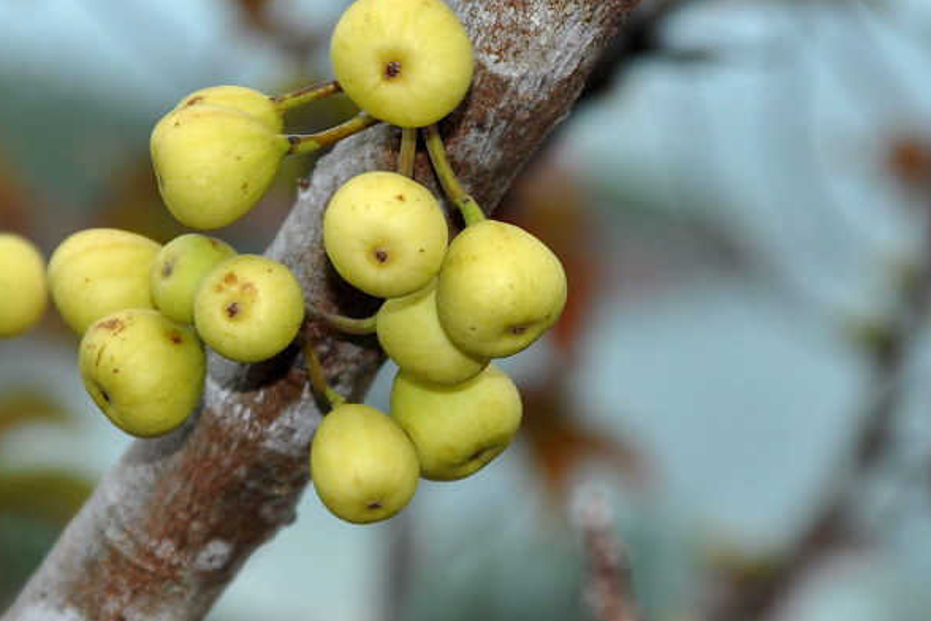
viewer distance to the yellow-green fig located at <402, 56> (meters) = 0.192
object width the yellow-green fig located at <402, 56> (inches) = 0.6
